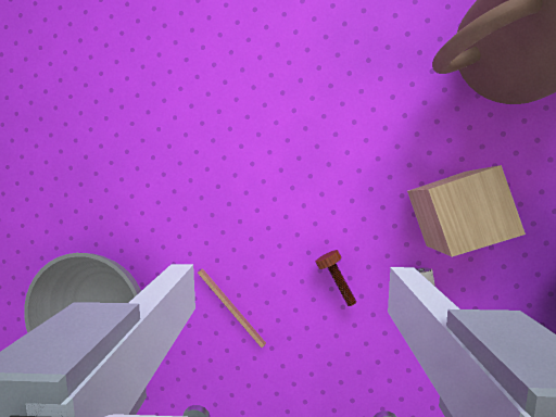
**which way to nudge the arm for the cube, left or right
A) right B) left**
A

**Could you tell me the side and height adjustment to line the gripper up with the driver bit?
A) left 4.7 cm; up 6.0 cm B) right 4.7 cm; down 6.0 cm C) left 4.7 cm; down 6.0 cm D) right 4.7 cm; up 6.0 cm**
C

**Along the gripper's forward direction, how far do the fingertips have left to the bolt?
A) 5.2 cm B) 3.2 cm C) 1.9 cm D) 8.5 cm**
D

**How far forward, along the gripper's axis, is the cube from the tips of the jaws?
A) 1.2 cm B) 2.6 cm C) 0.6 cm D) 5.6 cm**
D

**which closer to fingertip, the point at (312, 270) or the mug
A) the point at (312, 270) B) the mug**
A

**Estimate the left/right move needed to align the gripper with the bolt.
A) right 3.8 cm B) left 3.8 cm**
A

**Looking through the gripper camera, what's the vertical distance between the gripper's aim line and the cube?
A) down 2.7 cm B) up 2.7 cm**
B

